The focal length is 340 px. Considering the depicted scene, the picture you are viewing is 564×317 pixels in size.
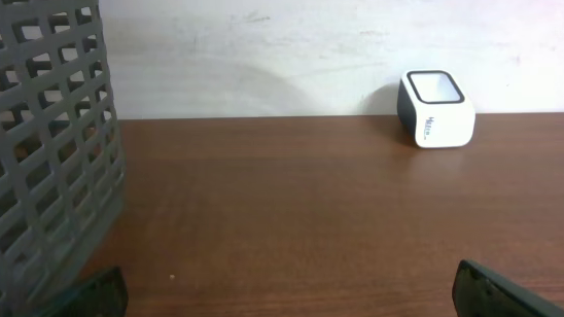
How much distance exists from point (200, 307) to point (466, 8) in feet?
1.920

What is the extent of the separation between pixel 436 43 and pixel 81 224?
1.896ft

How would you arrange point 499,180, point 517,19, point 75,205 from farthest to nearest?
point 517,19 → point 499,180 → point 75,205

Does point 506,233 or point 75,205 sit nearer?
point 75,205

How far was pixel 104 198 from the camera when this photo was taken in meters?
0.338

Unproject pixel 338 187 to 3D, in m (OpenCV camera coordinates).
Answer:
(0.072, 0.038, 0.426)

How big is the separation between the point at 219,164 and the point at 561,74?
2.054 feet

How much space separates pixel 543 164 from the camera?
0.460 m

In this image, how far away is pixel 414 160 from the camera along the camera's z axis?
0.479 meters

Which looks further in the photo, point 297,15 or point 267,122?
point 267,122

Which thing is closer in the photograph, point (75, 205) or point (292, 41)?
point (75, 205)

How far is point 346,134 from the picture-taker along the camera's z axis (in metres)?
0.559

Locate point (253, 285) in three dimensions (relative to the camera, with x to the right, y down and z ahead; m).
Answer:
(-0.025, 0.114, 0.299)

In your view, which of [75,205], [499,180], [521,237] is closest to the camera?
[75,205]

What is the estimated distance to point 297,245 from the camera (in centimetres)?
34.1

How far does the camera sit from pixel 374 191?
0.417 meters

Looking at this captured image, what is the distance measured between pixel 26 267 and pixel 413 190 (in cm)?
38.9

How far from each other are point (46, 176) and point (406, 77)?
49.6 cm

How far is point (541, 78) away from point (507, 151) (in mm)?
215

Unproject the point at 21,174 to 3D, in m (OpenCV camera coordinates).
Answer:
(-0.166, 0.010, 0.216)

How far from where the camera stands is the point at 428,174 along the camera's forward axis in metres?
0.446

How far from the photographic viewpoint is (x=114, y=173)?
361 millimetres

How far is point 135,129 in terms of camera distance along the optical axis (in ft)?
1.968
